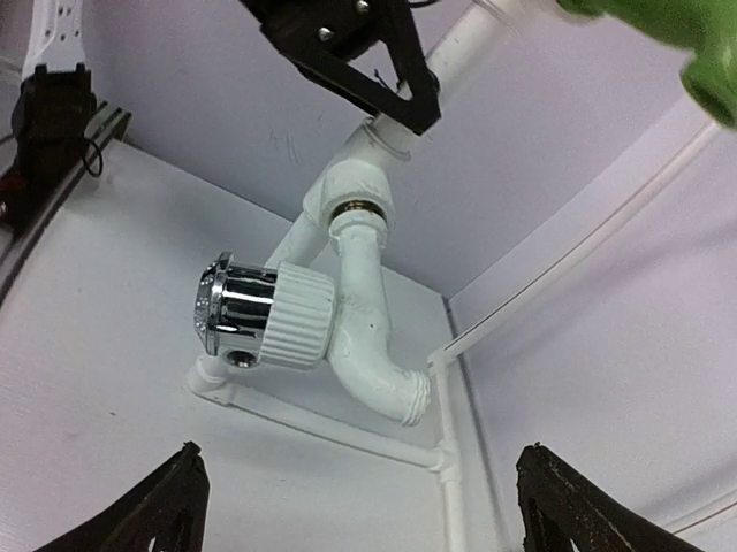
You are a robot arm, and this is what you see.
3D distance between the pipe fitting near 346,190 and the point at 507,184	58 centimetres
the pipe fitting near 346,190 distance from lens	18 centimetres
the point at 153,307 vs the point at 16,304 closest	the point at 16,304
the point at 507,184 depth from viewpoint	68 centimetres
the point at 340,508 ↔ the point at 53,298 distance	39 centimetres
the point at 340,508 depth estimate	40 centimetres
